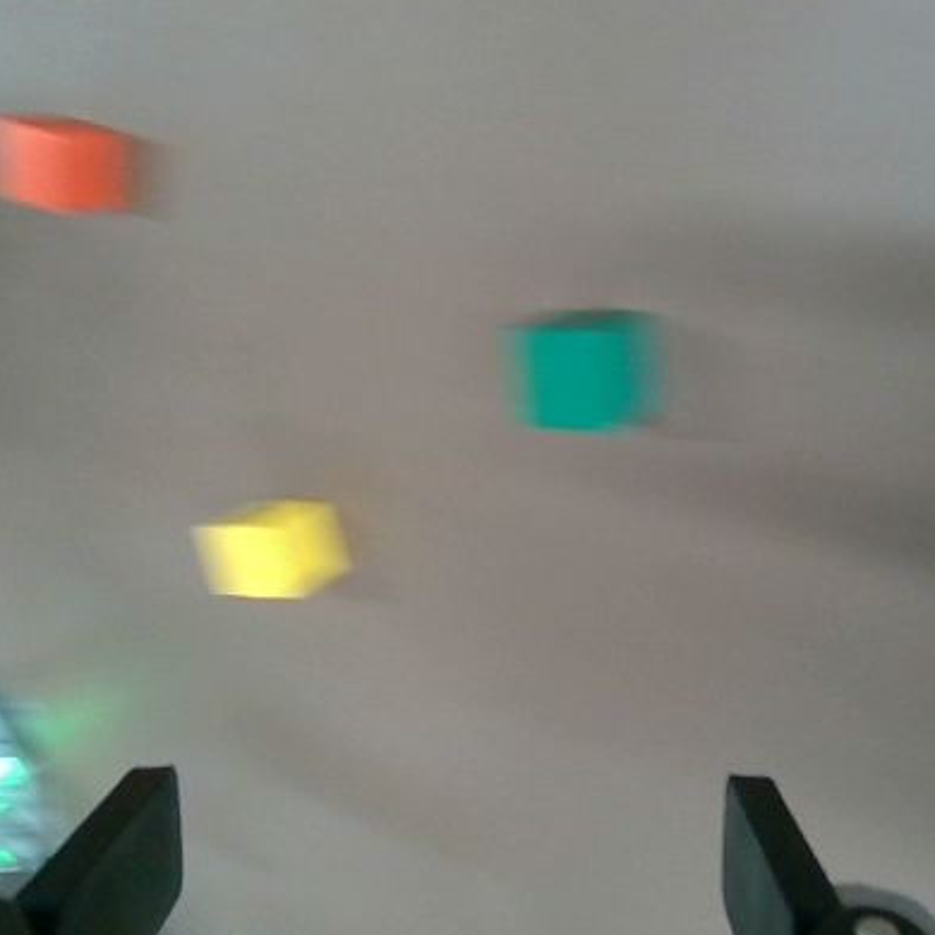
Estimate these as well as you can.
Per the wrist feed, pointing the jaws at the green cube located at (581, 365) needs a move up.
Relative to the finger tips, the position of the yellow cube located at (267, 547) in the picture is higher.
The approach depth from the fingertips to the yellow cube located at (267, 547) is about 41.2 centimeters.
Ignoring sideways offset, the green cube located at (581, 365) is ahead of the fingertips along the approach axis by 27.3 centimeters.
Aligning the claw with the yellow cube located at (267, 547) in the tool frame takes 14.4 centimeters left and 4.6 centimeters down.
